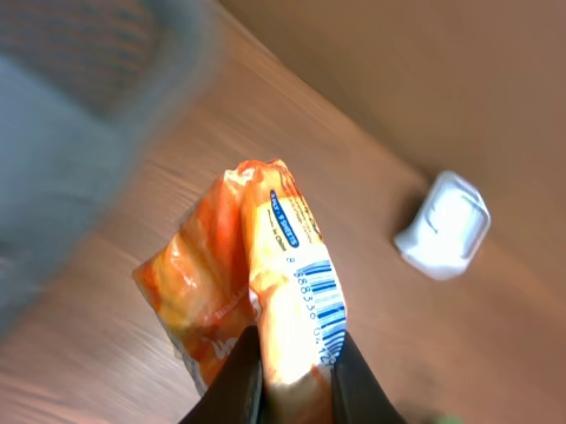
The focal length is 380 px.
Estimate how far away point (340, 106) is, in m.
0.649
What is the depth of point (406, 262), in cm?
62.2
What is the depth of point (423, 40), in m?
0.495
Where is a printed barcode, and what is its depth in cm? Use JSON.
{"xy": [330, 311], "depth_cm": 8.0}
